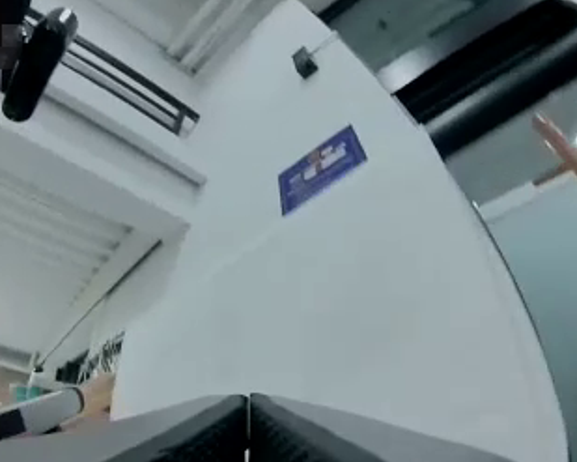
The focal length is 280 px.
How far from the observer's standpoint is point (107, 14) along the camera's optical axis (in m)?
2.354

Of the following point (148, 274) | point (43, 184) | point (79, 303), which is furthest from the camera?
point (79, 303)

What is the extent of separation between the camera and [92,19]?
210.7 cm

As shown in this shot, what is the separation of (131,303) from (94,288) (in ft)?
3.174

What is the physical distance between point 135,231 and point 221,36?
236.8 cm

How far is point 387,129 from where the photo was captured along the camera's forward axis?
74.5 centimetres

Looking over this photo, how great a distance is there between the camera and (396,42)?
1692 mm

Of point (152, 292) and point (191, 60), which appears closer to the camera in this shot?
point (152, 292)

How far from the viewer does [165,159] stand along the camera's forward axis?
1.399 metres

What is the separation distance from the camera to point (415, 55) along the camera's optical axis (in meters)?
1.176

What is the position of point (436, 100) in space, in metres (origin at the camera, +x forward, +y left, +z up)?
(1.140, -0.648, 0.569)

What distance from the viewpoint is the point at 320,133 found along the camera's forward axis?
0.942 meters

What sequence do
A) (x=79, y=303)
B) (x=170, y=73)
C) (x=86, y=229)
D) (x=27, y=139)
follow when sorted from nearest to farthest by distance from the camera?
(x=27, y=139)
(x=86, y=229)
(x=79, y=303)
(x=170, y=73)

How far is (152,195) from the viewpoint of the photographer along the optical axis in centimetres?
128.9

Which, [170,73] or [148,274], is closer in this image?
[148,274]

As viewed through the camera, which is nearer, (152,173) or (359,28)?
(152,173)

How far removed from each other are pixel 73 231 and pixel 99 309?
797 millimetres

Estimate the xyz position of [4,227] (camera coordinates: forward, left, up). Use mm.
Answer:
(1539, 2158, 77)

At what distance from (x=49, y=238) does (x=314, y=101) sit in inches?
83.54

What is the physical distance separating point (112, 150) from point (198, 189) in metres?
0.510

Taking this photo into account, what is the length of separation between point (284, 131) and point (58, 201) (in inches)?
60.09

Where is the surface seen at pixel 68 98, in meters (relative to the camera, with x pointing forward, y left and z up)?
(1.034, 1.006, 0.653)

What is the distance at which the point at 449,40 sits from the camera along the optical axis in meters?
1.075
